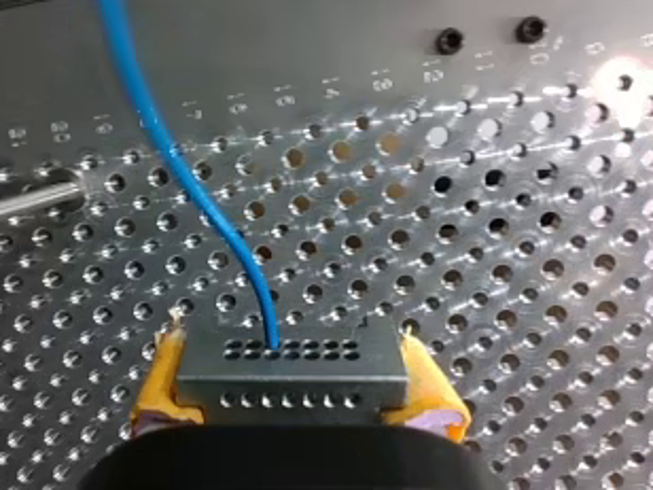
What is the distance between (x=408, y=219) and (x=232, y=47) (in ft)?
0.333

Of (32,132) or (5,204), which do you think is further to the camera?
(32,132)

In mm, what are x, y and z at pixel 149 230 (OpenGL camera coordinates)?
(-79, 7, -281)

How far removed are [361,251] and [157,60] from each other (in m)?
0.117

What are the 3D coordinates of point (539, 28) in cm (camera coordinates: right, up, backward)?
(8.0, 8.2, -25.2)

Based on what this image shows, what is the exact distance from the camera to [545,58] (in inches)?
10.04

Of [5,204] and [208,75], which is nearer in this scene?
[5,204]

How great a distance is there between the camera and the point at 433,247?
27.4 centimetres

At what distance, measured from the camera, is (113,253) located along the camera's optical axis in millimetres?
287

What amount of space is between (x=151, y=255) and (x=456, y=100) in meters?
0.146

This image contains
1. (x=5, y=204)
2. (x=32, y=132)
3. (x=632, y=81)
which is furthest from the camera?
(x=32, y=132)

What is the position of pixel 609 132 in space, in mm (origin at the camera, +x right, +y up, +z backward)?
(110, 44, -260)

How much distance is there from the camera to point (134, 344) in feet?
0.964

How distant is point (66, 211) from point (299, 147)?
0.109 m

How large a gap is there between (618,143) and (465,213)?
0.206ft

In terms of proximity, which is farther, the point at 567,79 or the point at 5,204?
the point at 567,79

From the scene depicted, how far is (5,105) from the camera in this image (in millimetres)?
273

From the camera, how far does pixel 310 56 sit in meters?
0.260

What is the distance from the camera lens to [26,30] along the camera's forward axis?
0.872 feet

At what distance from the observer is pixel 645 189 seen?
26.3cm

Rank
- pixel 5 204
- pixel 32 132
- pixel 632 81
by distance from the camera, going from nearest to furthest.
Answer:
pixel 5 204
pixel 632 81
pixel 32 132

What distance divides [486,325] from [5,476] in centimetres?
25.0

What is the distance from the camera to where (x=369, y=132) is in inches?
10.46
